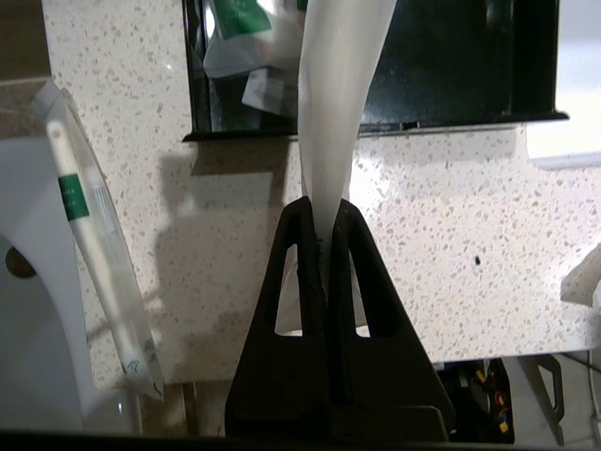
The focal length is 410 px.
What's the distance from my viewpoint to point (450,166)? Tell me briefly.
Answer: About 0.281 metres from the camera.
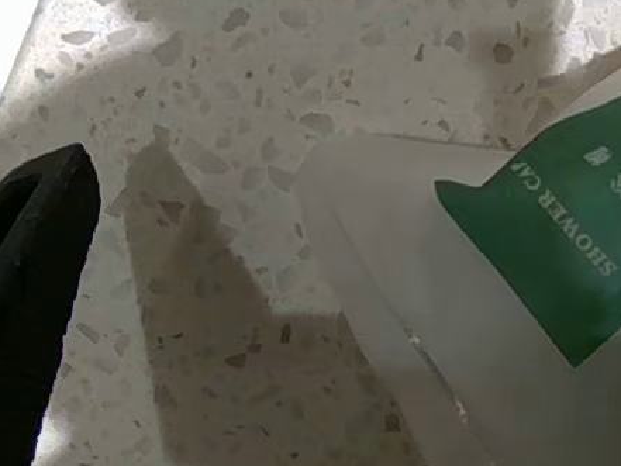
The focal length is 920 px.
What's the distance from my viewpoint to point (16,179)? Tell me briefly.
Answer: About 0.118 metres from the camera.
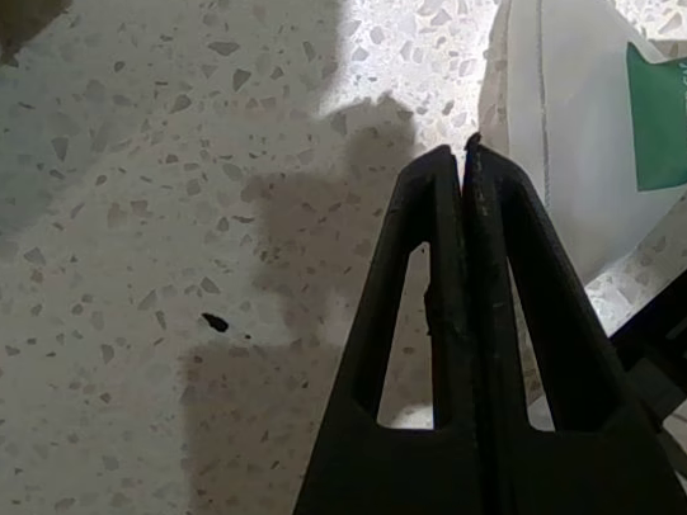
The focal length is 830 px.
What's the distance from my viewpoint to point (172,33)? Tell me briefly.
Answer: About 0.167 metres from the camera.
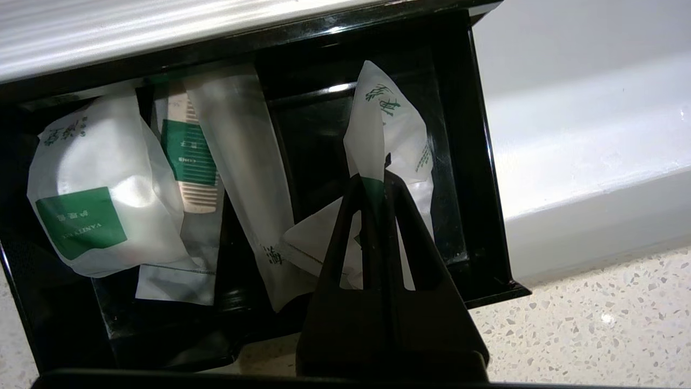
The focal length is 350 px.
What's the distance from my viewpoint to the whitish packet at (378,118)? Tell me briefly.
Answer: About 0.116 metres from the camera.
